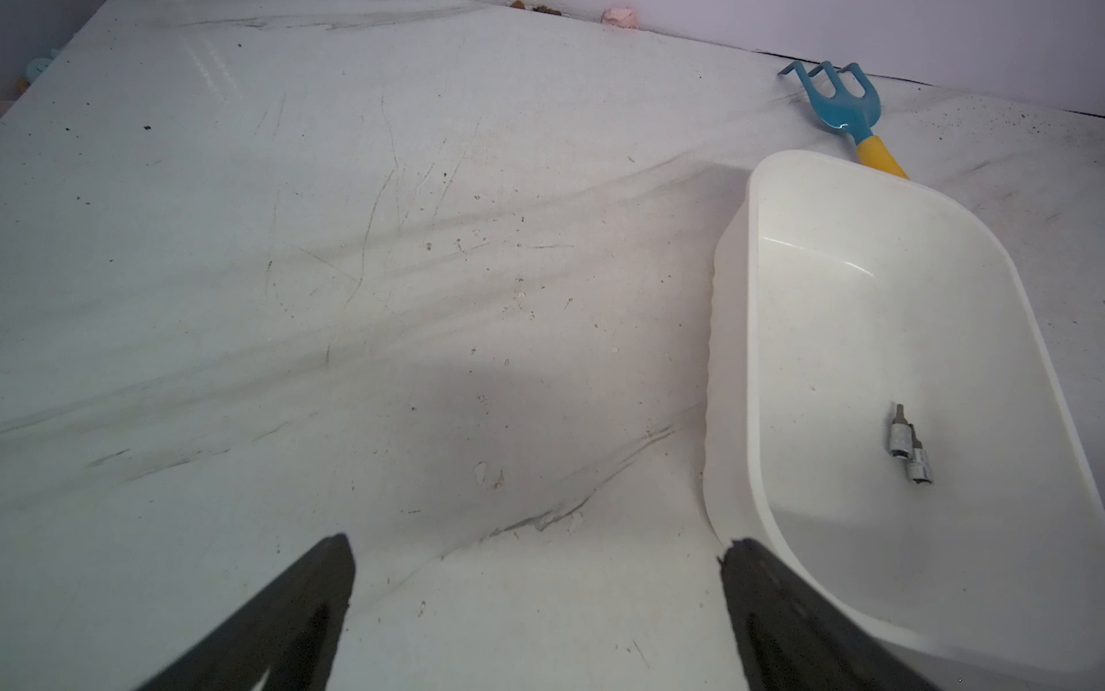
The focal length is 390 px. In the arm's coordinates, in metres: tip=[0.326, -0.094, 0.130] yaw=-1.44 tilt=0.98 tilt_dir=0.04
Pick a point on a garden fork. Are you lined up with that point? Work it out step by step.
Garden fork: at (849, 113)
Going straight down, the gripper lands at: (515, 565)
Offset right in the image: about 0.288 m
Offset up in the image: about 0.334 m
Image right, in the arm's axes = (cos(yaw), sin(yaw)) = (cos(-1.44), sin(-1.44)) = (0.130, -0.991)
Image up, in the arm's axes = (-sin(yaw), cos(yaw)) = (0.991, 0.130)
Move = offset right * image right + offset up * image up = 0.288 * (0.130, -0.991) + 0.334 * (0.991, 0.130) = (0.368, -0.242) m
Target = tip + move = (0.326, -0.094) + (0.368, -0.242) = (0.694, -0.336) m
Distance to move = sqrt(0.368^2 + (-0.242)^2) = 0.440 m
Lined up (within 0.02 m)? 0.440 >= 0.02, so no
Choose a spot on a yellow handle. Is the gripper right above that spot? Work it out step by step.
Yellow handle: at (872, 152)
Going straight down, the gripper lands at: (515, 565)
Offset right in the image: about 0.295 m
Offset up in the image: about 0.291 m
Image right, in the arm's axes = (cos(yaw), sin(yaw)) = (cos(-1.44), sin(-1.44)) = (0.130, -0.991)
Image up, in the arm's axes = (-sin(yaw), cos(yaw)) = (0.991, 0.130)
Move = offset right * image right + offset up * image up = 0.295 * (0.130, -0.991) + 0.291 * (0.991, 0.130) = (0.327, -0.255) m
Target = tip + move = (0.326, -0.094) + (0.327, -0.255) = (0.653, -0.349) m
Distance to move = sqrt(0.327^2 + (-0.255)^2) = 0.415 m
Lined up (within 0.02 m)? 0.415 >= 0.02, so no
